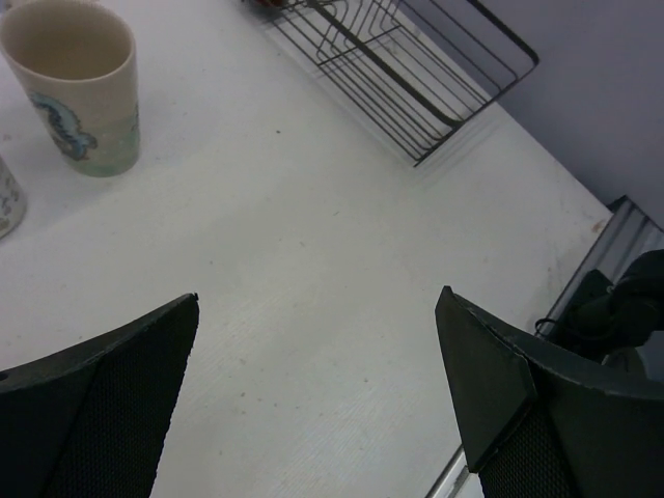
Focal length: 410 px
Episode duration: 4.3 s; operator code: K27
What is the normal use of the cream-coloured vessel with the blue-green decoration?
It is normally used for holding a beverage to drink.
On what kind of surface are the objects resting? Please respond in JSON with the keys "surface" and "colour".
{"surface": "tabletop", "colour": "white"}
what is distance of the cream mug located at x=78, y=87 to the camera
306 mm
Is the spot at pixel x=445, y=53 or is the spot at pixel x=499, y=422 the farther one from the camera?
the spot at pixel x=445, y=53
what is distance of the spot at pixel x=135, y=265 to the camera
388 mm
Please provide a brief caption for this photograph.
Robot gripper above a white tabletop
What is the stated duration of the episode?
4.3 s
